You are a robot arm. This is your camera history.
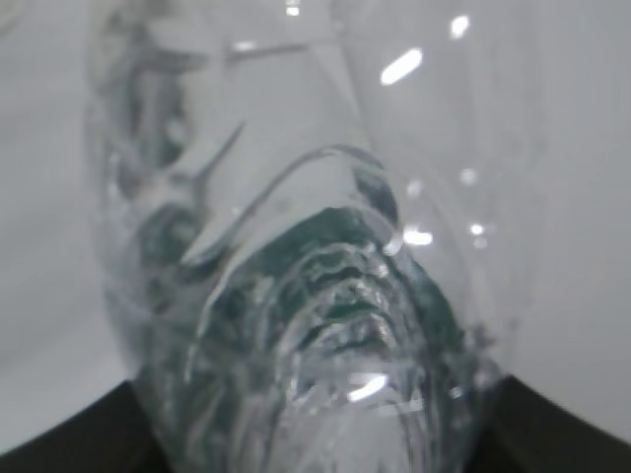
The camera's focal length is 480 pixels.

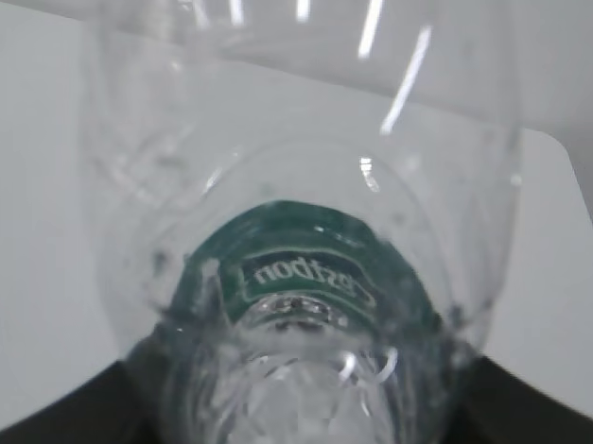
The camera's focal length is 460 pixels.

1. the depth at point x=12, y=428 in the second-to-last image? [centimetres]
25.6 centimetres
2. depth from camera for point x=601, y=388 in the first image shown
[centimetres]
27.0 centimetres
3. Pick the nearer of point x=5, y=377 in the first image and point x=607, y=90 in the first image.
Point x=5, y=377 in the first image
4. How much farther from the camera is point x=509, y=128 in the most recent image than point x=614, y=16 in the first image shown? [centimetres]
20.3 centimetres
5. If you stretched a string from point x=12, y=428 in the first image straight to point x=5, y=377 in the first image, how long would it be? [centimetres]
2.7 centimetres
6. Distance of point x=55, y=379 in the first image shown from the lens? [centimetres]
26.7 centimetres
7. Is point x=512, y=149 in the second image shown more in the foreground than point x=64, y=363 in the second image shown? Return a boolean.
False
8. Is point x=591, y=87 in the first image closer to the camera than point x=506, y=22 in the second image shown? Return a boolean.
True
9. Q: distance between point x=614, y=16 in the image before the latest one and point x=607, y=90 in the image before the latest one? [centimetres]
4.9 centimetres
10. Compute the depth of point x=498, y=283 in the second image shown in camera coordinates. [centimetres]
37.1 centimetres
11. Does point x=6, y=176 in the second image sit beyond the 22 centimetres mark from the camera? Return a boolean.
True
